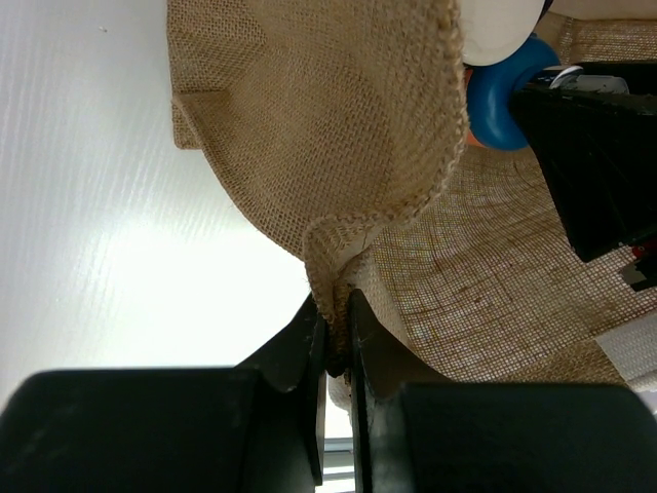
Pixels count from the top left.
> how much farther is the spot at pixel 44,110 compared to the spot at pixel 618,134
8.4 centimetres.
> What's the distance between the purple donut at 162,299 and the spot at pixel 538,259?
No purple donut visible.
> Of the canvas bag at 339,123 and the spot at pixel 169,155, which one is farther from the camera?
The spot at pixel 169,155.
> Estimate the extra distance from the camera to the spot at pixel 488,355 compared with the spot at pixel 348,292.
9.4 centimetres.
